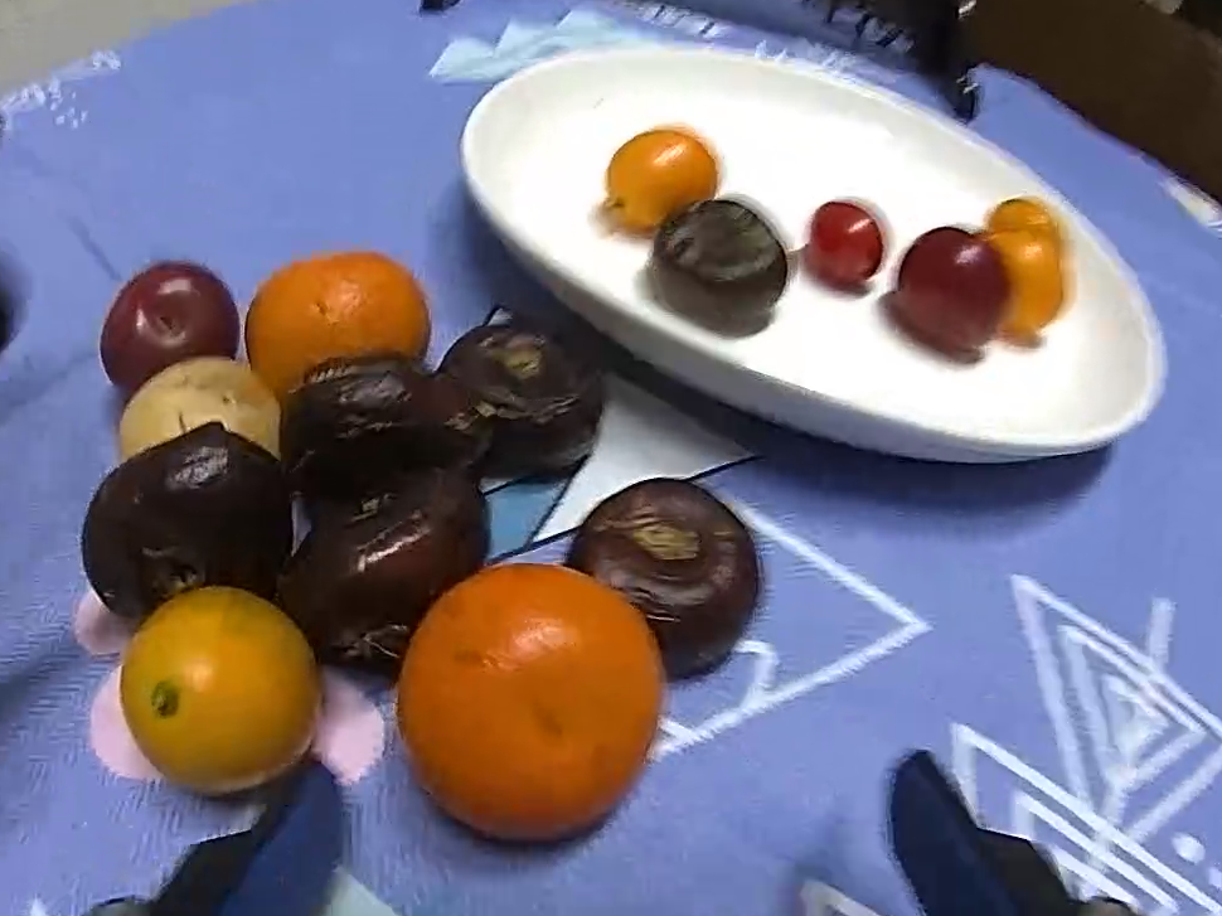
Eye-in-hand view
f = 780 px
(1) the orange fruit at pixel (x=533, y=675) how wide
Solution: 4.0 centimeters.
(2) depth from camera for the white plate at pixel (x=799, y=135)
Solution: 31.0 centimeters.
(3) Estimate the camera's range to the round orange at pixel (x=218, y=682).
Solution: 10.8 centimeters.
